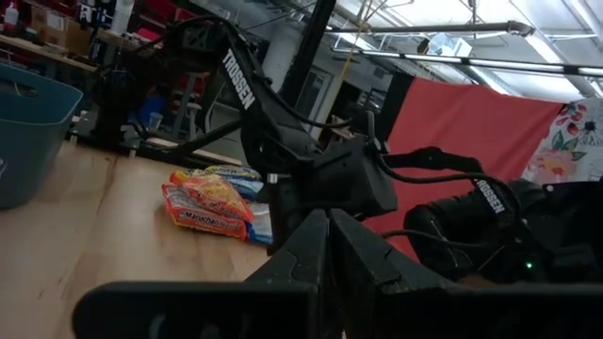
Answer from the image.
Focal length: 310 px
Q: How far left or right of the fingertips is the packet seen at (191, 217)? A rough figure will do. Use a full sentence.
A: Lining my fingers up with the packet seen at (191, 217) takes a sideways move of 0.18 m to the left.
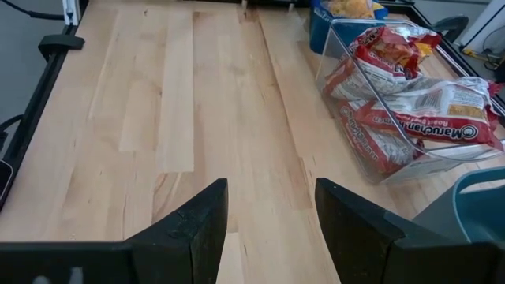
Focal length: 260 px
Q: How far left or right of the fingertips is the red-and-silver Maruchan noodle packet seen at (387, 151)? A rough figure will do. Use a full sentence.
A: Lining my fingers up with the red-and-silver Maruchan noodle packet seen at (387, 151) takes a sideways move of 0.16 m to the right.
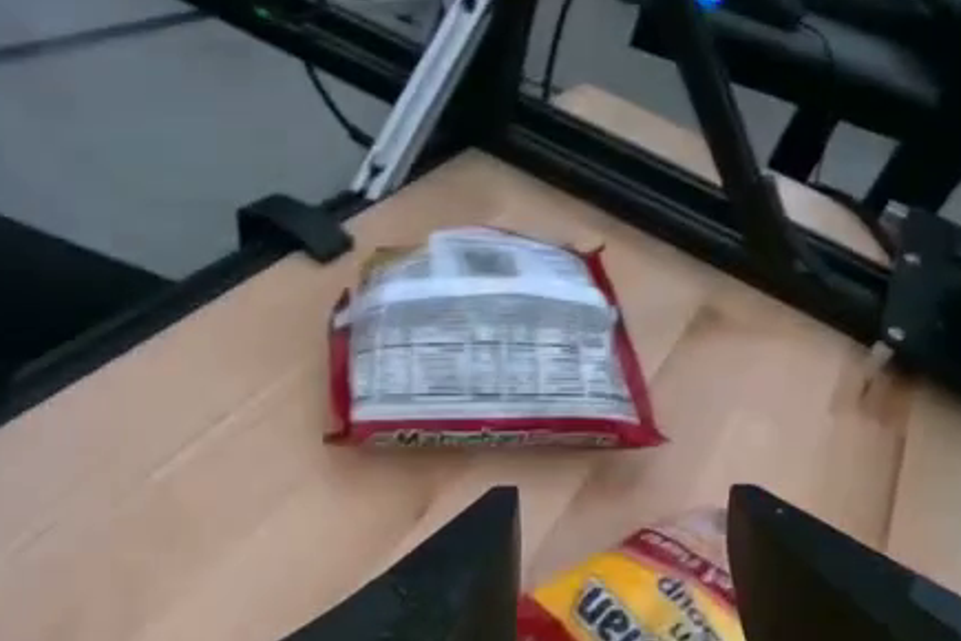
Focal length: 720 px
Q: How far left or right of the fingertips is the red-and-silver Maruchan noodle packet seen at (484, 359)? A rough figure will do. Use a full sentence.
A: Lining my fingers up with the red-and-silver Maruchan noodle packet seen at (484, 359) takes a sideways move of 0.05 m to the left.
